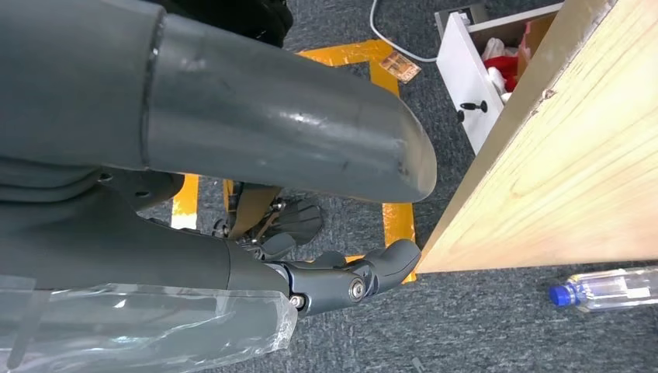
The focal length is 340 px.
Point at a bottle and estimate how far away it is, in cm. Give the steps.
Pixel: (615, 289)
Opposite edges: (602, 271), (606, 309)
Span in pixels = sqrt((606 - 602)^2 + (309 - 271)^2) = 38 px
Physical span: about 5.6 cm
Distance = focal length * physical span / span in pixels = 340 * 5.6 / 38 = 50.1 cm
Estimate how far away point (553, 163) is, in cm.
14.5
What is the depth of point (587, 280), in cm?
51.6
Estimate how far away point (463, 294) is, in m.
0.57
